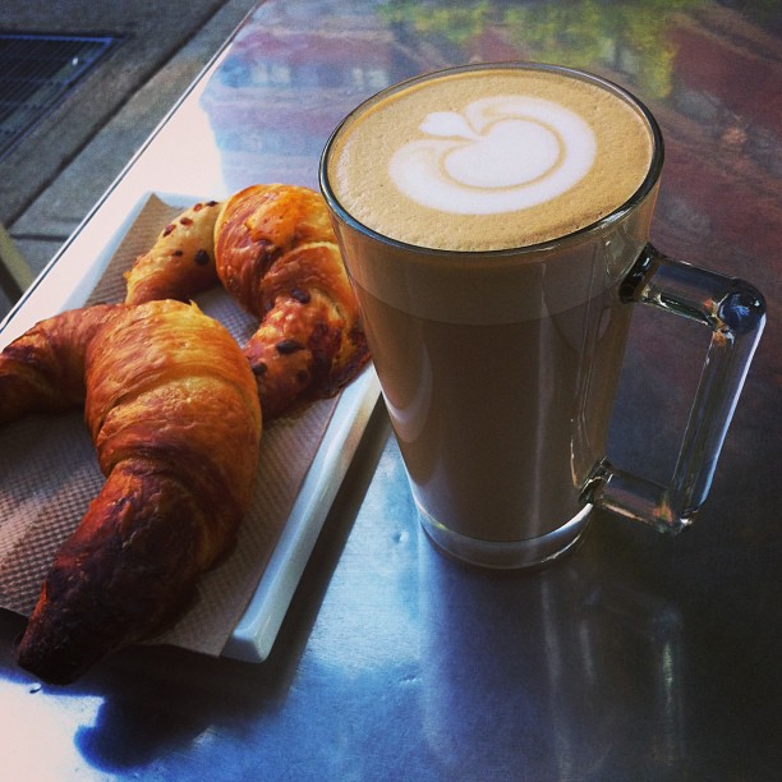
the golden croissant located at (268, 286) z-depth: 48.2 cm
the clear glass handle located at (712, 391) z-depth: 34.4 cm
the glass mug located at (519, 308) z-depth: 32.2 cm
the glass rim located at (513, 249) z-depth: 30.6 cm
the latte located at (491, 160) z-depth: 34.2 cm
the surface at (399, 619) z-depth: 39.3 cm
